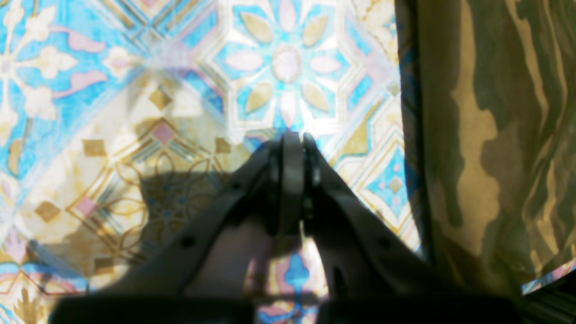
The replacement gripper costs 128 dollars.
Which one is farther, camera-wise: the spot at (400, 179) or the spot at (39, 166)? Answer in JSON.
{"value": "spot at (400, 179)"}
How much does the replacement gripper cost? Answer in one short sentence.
The replacement gripper costs 128 dollars.
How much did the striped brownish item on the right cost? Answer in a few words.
Can't tell from the photo
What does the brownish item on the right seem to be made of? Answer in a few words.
Some kind of fabric
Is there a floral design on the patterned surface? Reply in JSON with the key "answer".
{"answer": "yes"}
